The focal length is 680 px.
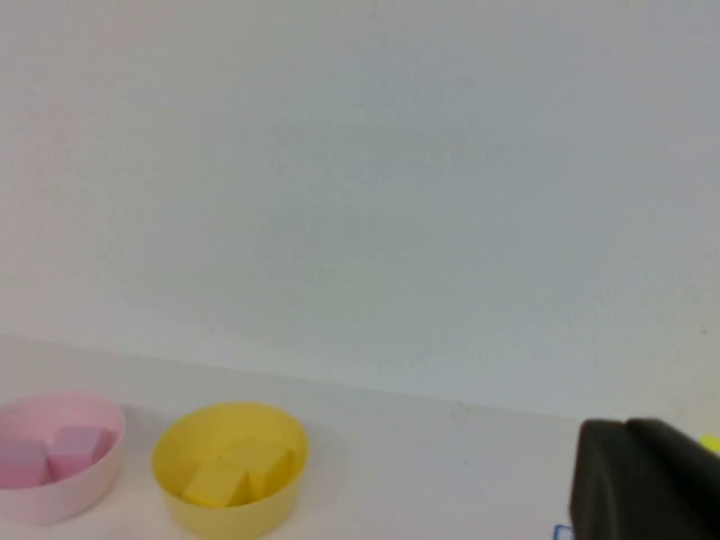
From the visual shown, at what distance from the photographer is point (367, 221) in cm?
63.5

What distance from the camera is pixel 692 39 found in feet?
1.692

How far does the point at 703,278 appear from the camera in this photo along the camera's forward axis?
1.964 feet

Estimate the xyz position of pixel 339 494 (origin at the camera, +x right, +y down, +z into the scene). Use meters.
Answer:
(-0.016, 0.178, 0.580)

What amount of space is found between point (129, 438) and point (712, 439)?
51.9cm

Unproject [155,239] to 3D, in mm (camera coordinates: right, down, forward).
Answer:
(-203, -46, 689)

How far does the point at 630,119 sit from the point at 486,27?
0.137 m

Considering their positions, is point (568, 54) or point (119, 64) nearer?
point (568, 54)

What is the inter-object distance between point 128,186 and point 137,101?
8.5 cm

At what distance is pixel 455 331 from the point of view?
0.670 m

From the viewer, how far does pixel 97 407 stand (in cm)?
60.2

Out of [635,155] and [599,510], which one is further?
[635,155]

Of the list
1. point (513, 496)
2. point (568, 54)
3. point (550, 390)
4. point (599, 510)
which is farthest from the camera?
point (550, 390)

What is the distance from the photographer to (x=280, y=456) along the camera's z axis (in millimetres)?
567

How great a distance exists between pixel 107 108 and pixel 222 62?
125mm

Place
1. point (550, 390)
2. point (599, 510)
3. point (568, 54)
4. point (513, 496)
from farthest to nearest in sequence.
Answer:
point (550, 390) > point (513, 496) > point (568, 54) > point (599, 510)

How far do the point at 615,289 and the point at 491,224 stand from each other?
0.127 meters

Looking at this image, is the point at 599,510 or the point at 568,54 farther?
the point at 568,54

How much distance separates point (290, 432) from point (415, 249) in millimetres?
203

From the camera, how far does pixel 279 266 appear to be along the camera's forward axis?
0.675 meters

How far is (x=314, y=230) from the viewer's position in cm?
65.0

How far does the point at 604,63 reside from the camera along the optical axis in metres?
0.536

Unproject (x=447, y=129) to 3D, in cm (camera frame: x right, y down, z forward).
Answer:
(7.6, -13.2, 58.3)
